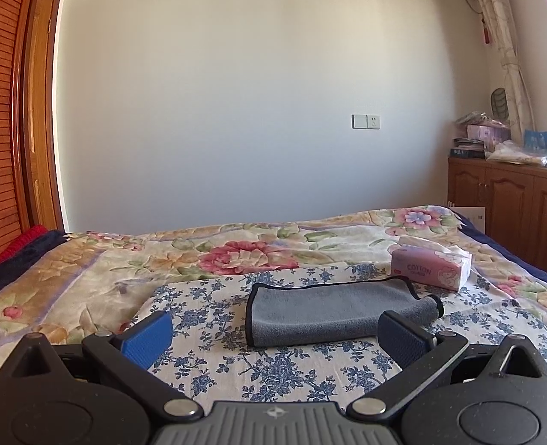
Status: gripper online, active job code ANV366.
Q: Camera distance of the blue-flowered white cloth at (274, 367)? Give it in cm. Answer in JSON.
A: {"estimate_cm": 37}
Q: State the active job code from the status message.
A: The active job code is ANV366.
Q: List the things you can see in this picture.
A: I can see a grey mat with black edging, a pink box, floral fabrics, a cabinet with items on top, a wall switch, a curtain and a black gripper.
Q: Say how far the pink tissue box at (430, 264) is from the blue-flowered white cloth at (274, 367). Give it in cm. Answer in JSON.
A: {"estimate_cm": 38}
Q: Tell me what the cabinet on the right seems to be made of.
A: The cabinet seems to be made of wood.
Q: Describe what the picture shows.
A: A black gripper with blue pads faces a grey mat with black edging and a pink box lying on floral fabrics, with a pale wall behind and a cabinet to the right.
